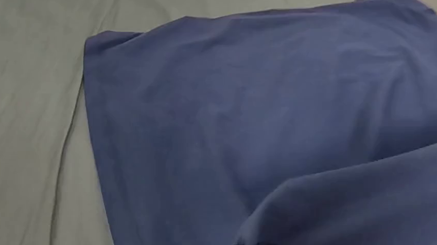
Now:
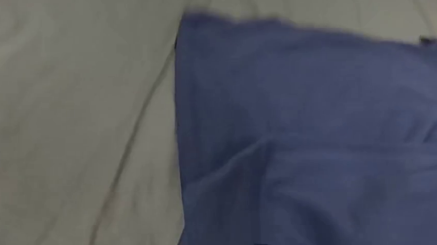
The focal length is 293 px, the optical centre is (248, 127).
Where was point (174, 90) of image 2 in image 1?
[90, 134]
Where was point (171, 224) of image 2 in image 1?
out of view
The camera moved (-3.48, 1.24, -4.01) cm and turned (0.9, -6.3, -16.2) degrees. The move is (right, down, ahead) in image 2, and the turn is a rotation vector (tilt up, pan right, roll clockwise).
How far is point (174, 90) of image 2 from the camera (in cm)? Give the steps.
Match in image 1: (90, 134)
Lens distortion: too large to triangulate
Depth ≈ 28.6 cm
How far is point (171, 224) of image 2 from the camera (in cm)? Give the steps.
Match in image 1: out of view, so can't triangulate
Depth ≈ 20.7 cm
